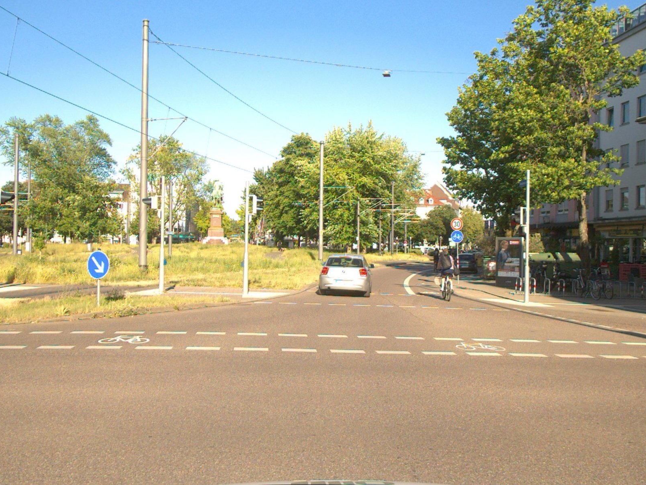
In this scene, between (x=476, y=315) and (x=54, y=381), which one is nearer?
(x=54, y=381)

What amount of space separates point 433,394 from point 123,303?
10.2m

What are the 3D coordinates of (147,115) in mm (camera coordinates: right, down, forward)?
(-8155, -5620, 30067)

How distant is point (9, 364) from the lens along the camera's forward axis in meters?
8.00

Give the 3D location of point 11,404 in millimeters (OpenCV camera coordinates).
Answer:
(-2911, 1443, 6048)

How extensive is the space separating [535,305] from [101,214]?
72.1ft

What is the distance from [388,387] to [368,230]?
72.6 metres

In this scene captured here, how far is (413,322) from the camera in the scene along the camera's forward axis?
46.8ft

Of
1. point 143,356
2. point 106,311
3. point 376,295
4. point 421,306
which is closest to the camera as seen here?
point 143,356

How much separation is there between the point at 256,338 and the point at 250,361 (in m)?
2.36

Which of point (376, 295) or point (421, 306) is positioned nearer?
point (421, 306)

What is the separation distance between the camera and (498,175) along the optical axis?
39.3 meters

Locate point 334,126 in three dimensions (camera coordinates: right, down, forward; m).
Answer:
(1.36, -13.37, 78.99)

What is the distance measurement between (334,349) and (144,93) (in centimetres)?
2336

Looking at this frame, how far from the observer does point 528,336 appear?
12411 millimetres

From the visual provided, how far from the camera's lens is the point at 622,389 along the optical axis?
7.42 meters

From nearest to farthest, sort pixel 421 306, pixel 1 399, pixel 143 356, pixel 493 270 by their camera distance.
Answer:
1. pixel 1 399
2. pixel 143 356
3. pixel 421 306
4. pixel 493 270

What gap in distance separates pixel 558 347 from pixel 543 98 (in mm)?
23062

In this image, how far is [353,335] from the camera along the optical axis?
1161 centimetres

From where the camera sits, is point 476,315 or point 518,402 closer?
point 518,402

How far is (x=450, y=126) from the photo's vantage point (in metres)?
43.0

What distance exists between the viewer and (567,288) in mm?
26212

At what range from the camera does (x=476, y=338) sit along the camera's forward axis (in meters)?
11.7
